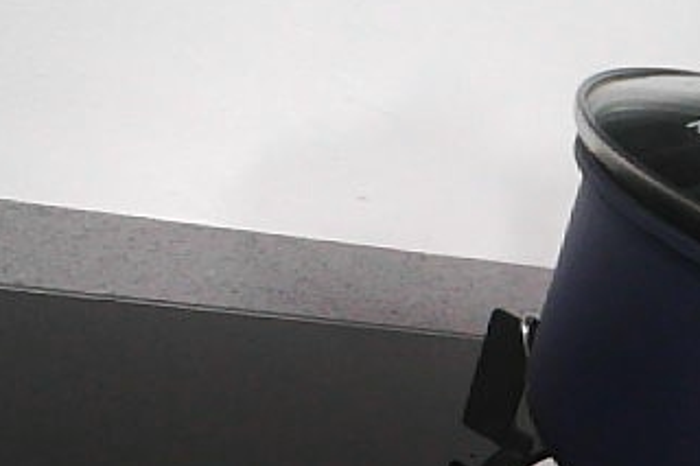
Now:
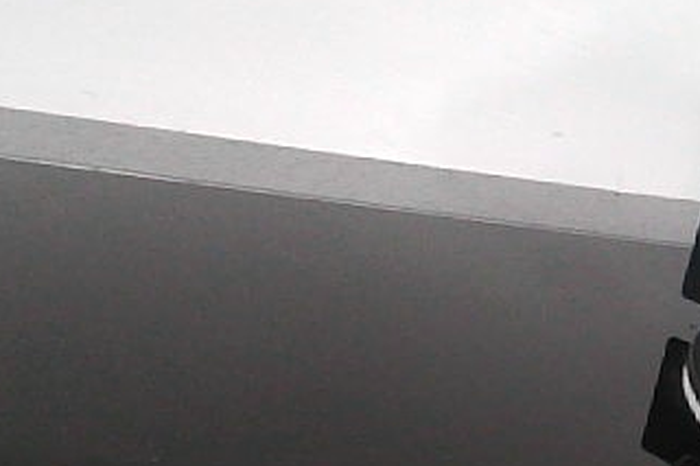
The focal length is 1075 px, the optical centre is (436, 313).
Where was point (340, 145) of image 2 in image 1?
[134, 207]
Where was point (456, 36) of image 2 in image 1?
[255, 101]
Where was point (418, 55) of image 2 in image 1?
[216, 120]
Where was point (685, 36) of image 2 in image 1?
[490, 107]
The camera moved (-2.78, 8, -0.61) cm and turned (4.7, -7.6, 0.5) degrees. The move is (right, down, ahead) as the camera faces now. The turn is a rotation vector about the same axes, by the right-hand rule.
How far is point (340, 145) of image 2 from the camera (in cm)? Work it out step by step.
In image 1: (134, 207)
Lens distortion: small
With the camera's turn undone = (134, 207) rotated by (-4.7, 7.6, -0.5) degrees = (284, 299)
Shift in y = 299 - 145 = 154 px
Pixels from centre = 299 - 313 = -14 px
Depth = (focal length · move down - pixels from centre · move ahead) / shift = (1075 · 8 - (-14) · (-0.61)) / 154 = (8600 - 8.54) / 154 = 8591.46 / 154 = 55.8 cm
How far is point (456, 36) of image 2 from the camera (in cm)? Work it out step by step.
In image 1: (255, 101)
Lens distortion: small
With the camera's turn undone = (255, 101) rotated by (-4.7, 7.6, -0.5) degrees = (399, 195)
Shift in y = 195 - 36 = 159 px
Pixels from centre = 195 - 313 = -118 px
Depth = (focal length · move down - pixels from centre · move ahead) / shift = (1075 · 8 - (-118) · (-0.61)) / 159 = (8600 - 71.98) / 159 = 8528.02 / 159 = 53.6 cm
